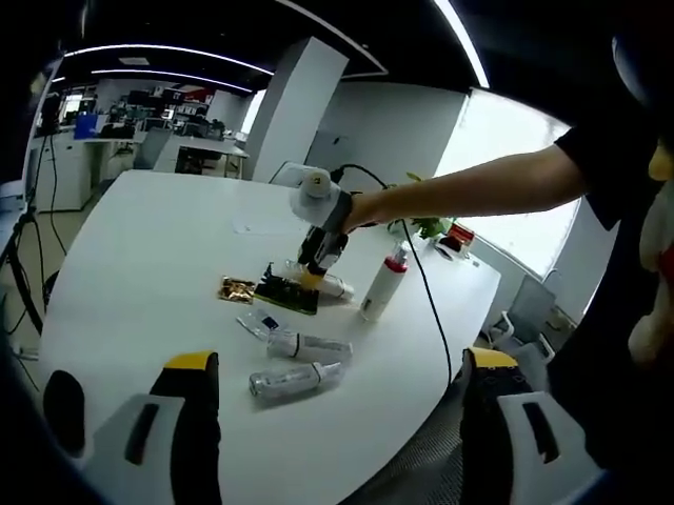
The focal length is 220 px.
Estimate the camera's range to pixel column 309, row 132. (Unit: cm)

283.5

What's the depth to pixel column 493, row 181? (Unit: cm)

23.0

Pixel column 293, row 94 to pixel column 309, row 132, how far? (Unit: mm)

641

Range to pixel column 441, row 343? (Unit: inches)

17.2

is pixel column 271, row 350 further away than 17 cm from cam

yes

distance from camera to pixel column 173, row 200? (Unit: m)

0.549

